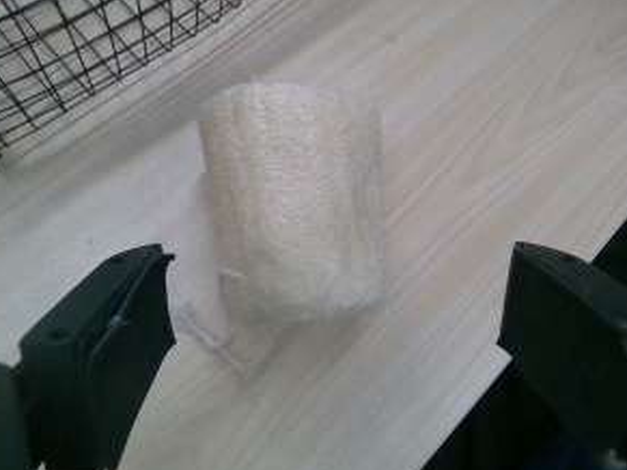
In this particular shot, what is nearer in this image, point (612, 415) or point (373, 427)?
point (612, 415)

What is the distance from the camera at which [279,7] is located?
0.225 metres

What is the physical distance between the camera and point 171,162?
0.195 m

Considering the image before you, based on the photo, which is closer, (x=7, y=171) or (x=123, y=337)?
(x=123, y=337)

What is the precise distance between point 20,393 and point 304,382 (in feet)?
0.452

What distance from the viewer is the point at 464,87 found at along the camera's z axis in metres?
0.242

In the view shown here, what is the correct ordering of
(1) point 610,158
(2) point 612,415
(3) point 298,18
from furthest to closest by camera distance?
(1) point 610,158, (3) point 298,18, (2) point 612,415

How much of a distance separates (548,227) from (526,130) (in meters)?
0.051

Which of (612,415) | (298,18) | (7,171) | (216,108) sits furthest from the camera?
(298,18)

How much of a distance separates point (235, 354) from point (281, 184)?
0.257ft

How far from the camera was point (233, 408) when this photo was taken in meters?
0.179

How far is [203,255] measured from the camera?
0.190 meters

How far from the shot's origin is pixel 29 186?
0.179 meters

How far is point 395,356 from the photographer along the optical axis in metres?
0.200

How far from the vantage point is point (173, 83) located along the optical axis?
0.666ft

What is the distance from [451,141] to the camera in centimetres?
23.2

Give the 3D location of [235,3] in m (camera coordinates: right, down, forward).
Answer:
(-0.037, -0.109, 0.218)

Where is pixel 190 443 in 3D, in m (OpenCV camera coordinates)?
(-0.047, 0.079, 0.173)

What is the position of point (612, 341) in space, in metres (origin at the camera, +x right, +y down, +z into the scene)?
(0.044, 0.016, 0.071)

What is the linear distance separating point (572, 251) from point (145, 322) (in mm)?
218

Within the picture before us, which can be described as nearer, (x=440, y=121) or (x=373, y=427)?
(x=373, y=427)
